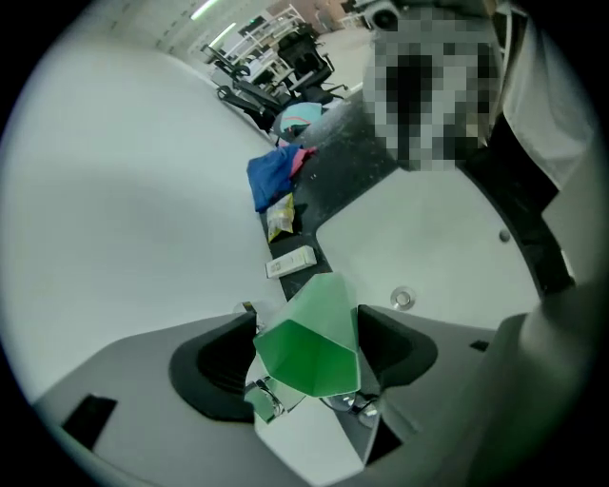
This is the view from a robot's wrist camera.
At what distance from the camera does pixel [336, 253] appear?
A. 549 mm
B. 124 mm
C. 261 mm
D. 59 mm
C.
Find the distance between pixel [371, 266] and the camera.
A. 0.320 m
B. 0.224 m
B.
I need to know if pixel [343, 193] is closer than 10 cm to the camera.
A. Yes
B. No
B.
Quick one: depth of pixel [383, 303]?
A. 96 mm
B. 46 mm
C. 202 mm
C.
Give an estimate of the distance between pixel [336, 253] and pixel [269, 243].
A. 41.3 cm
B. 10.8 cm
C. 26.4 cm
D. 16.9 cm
D.
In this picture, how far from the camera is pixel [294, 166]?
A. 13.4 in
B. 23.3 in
A.
